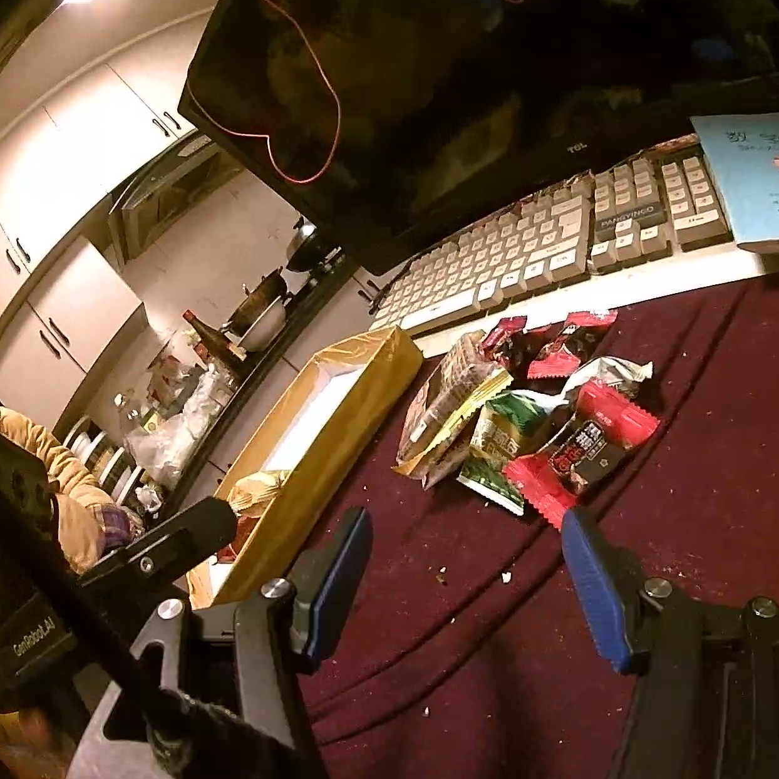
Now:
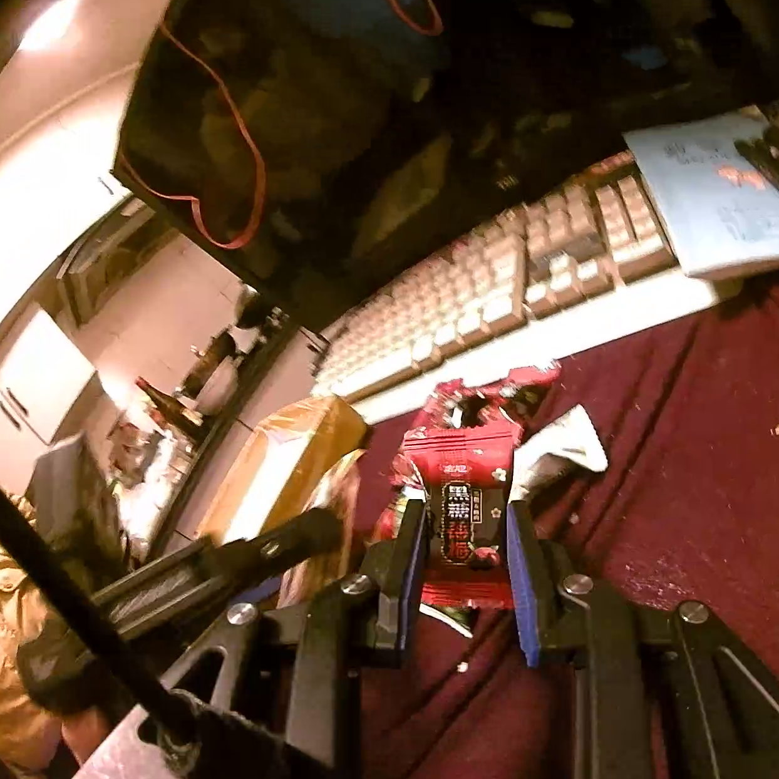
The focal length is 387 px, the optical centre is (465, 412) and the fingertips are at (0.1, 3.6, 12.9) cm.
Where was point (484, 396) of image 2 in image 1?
[545, 335]
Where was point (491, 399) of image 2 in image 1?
[554, 337]
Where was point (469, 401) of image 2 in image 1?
[530, 339]
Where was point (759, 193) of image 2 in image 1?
out of view
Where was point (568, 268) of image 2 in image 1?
[631, 230]
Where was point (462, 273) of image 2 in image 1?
[529, 227]
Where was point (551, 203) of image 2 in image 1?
[618, 172]
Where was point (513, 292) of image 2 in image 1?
[578, 246]
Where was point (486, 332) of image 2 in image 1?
[550, 280]
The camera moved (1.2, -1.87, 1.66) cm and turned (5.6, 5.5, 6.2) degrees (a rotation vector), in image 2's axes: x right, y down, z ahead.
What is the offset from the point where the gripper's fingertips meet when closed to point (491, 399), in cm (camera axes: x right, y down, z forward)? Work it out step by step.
In image 1: (554, 337)
Lens distortion: too large to triangulate
Estimated depth ≈ 20.9 cm
Right of the camera = (x − centre x) × depth ÷ focal length = (491 − 465) × 20.9 ÷ 387 = 1.4 cm
Down from the camera = (y − centre y) × depth ÷ focal length = (399 − 412) × 20.9 ÷ 387 = -0.7 cm
From the fingertips = (right, down, depth) − fingertips = (1.4, -0.7, 20.9) − (0.1, 3.6, 12.9) = (1.3, -4.3, 8.0) cm
Between the fingers? no
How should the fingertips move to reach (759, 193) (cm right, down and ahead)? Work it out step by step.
In image 1: out of view, so can't triangulate
Estimated depth ≈ 13.9 cm
Right of the camera ≈ 16.1 cm
Down from the camera ≈ -12.0 cm
From the fingertips = (right, down, depth) − fingertips = (16.1, -12.0, 13.9) − (0.1, 3.6, 12.9) = (16.0, -15.6, 1.0) cm
Between the fingers? no
